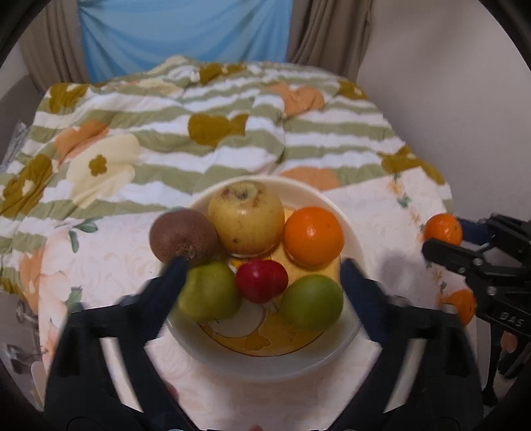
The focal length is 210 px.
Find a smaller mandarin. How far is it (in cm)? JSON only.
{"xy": [314, 241], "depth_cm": 16.9}
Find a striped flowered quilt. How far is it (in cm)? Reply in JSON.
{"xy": [133, 144], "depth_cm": 48.0}
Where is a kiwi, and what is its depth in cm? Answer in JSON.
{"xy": [183, 232], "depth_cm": 12.8}
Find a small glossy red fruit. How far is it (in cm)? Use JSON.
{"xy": [261, 280], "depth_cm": 14.0}
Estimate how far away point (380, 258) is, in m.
0.21
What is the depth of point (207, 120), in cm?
53.1
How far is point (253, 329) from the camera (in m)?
0.16
